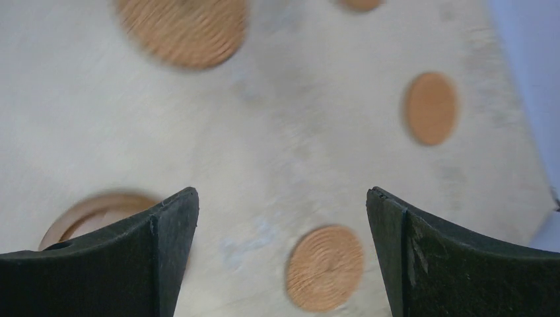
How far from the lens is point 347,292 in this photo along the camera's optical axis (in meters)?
0.335

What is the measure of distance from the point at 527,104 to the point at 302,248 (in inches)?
17.02

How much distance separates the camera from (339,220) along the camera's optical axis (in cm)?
32.5

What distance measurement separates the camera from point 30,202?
0.705ft

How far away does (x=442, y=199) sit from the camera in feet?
1.271

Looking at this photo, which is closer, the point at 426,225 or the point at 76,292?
the point at 76,292

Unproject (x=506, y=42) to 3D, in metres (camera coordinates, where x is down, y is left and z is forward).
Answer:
(-0.174, -0.319, 0.409)

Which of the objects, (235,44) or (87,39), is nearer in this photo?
(87,39)

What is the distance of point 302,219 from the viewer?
0.307 metres

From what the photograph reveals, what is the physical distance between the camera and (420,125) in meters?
0.353

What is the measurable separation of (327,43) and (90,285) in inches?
11.49

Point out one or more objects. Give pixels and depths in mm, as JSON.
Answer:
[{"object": "ringed coaster", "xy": [99, 211], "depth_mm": 227}]

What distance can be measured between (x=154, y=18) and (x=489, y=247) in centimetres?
26.5

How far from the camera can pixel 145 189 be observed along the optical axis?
0.802 feet

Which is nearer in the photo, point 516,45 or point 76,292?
point 76,292

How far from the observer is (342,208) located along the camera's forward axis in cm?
32.5

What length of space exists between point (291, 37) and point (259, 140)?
0.350 ft

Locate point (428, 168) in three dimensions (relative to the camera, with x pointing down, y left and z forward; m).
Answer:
(0.006, -0.186, 0.371)
